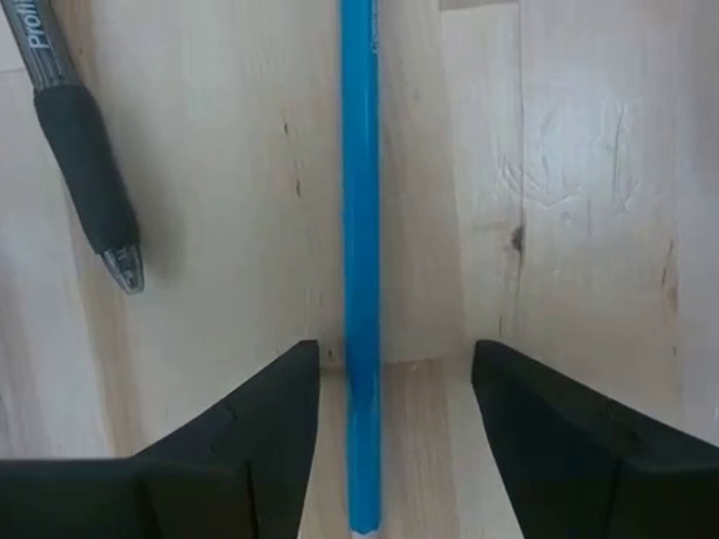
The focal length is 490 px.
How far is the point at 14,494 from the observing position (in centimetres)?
3.5

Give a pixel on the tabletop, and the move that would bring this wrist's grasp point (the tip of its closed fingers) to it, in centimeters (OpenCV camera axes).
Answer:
(590, 178), offset (3.5, -3.6, -1.7)

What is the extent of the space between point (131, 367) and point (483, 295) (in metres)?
0.073

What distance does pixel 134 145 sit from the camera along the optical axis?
0.092 m

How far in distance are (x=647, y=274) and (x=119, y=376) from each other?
107 millimetres

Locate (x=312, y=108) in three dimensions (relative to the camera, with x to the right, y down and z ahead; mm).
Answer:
(-9, -30, 91)

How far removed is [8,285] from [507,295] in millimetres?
100

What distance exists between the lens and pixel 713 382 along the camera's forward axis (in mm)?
97

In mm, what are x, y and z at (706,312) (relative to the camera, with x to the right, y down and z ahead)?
(67, 8, 95)

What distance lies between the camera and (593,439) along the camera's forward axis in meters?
0.063

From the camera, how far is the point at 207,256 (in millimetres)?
95

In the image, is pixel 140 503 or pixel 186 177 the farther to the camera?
pixel 186 177

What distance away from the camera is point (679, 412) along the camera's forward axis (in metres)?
0.098

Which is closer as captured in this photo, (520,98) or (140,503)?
(140,503)

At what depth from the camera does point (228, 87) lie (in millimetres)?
91

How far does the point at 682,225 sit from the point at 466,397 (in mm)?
53

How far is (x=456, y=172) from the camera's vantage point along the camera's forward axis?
0.092m
